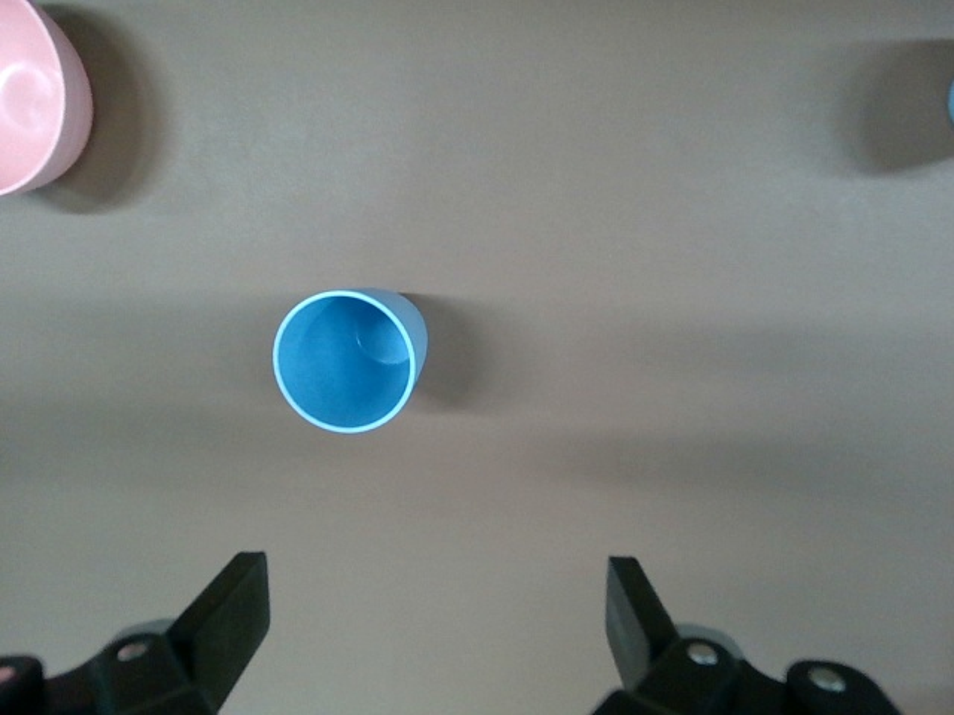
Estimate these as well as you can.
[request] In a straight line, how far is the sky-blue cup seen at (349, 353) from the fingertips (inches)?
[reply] 10.0 in.
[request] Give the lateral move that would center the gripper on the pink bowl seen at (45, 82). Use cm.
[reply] Left 28.0 cm.
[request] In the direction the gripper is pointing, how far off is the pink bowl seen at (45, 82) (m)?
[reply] 0.251 m.
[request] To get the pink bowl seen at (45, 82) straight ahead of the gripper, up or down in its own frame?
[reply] Up.
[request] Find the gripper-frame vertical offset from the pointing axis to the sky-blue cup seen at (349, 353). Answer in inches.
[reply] Up 1.4 in.
